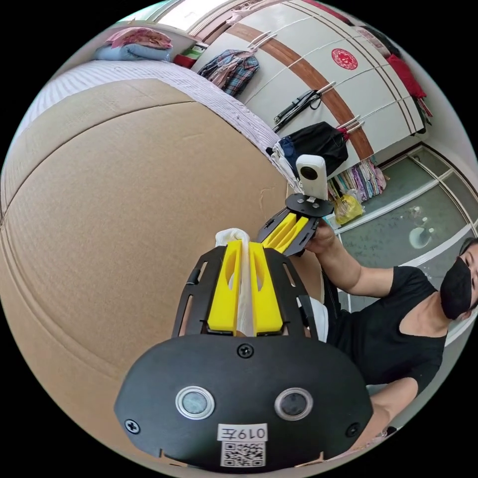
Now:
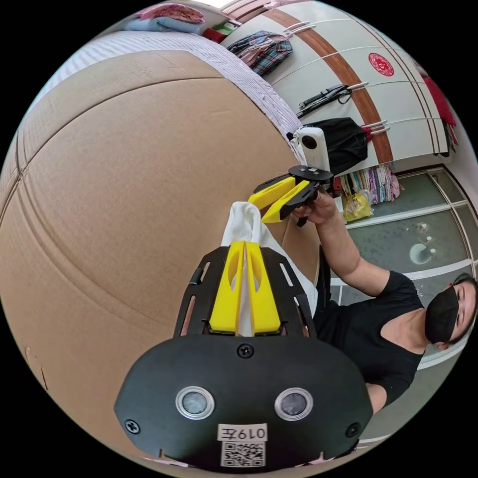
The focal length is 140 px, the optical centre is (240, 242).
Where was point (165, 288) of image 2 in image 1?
[150, 343]
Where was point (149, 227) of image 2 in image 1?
[121, 277]
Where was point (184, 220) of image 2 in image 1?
[160, 263]
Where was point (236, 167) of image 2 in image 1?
[215, 192]
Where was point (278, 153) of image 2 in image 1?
[260, 170]
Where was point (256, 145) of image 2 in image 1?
[235, 165]
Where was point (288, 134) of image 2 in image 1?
[267, 149]
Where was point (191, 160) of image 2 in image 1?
[162, 192]
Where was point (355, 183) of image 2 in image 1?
[341, 185]
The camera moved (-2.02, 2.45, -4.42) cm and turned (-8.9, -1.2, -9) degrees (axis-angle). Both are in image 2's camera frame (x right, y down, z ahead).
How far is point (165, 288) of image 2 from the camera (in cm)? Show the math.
In image 1: (150, 343)
Lens distortion: too large to triangulate
Depth ≈ 21.9 cm
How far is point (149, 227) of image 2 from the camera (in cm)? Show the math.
In image 1: (121, 277)
Lens distortion: too large to triangulate
Depth ≈ 21.3 cm
